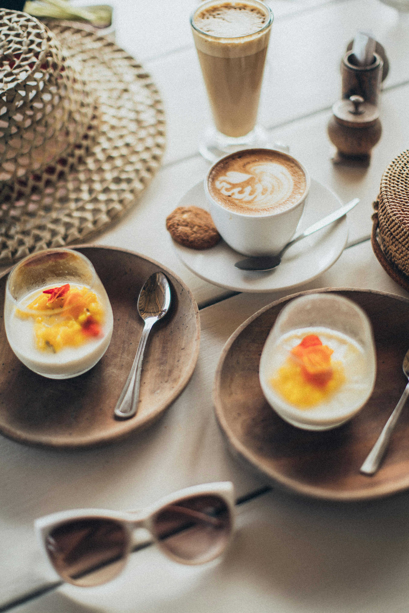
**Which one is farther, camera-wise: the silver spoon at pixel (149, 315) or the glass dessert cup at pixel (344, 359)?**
Probably the silver spoon.

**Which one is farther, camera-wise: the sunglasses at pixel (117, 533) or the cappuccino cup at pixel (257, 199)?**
Probably the cappuccino cup.

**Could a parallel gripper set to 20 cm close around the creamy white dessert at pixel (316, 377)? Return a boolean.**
True

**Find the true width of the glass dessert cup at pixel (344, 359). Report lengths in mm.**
Somewhere near 83 mm.

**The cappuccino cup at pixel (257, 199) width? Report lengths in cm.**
9.1 cm wide.

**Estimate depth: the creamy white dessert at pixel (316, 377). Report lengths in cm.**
That's 49.8 cm.

